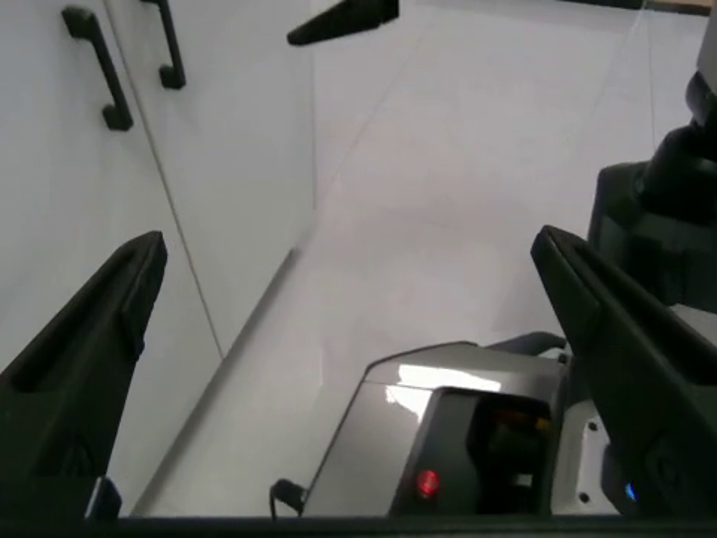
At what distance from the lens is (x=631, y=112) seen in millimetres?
1379

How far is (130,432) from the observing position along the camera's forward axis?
0.57m

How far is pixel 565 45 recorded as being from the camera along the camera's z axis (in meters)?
1.59

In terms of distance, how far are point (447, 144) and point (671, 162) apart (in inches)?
32.71

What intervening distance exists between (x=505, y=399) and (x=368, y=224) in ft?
1.95

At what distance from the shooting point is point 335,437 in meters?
0.60

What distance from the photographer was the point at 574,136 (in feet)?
4.31

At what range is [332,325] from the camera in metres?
0.97

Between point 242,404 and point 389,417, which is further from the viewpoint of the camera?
point 242,404

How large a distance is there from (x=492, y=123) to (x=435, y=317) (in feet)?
2.11

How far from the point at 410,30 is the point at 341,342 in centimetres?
119.4

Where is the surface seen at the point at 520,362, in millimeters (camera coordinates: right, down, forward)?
(211, 122, 652)

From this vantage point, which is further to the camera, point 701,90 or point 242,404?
point 242,404

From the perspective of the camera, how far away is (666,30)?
1646 mm

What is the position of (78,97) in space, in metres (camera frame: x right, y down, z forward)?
(-0.234, -0.143, 0.390)

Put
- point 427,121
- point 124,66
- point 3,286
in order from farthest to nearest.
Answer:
point 427,121 → point 124,66 → point 3,286

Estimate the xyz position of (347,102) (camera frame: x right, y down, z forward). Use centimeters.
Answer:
(-3.3, -48.0, 141.2)

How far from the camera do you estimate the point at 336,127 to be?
134.1cm

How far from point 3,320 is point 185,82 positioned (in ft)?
1.01

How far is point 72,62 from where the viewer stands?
0.38 meters

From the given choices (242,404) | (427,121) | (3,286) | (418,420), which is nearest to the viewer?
(3,286)

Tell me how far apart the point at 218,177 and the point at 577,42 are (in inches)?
56.27
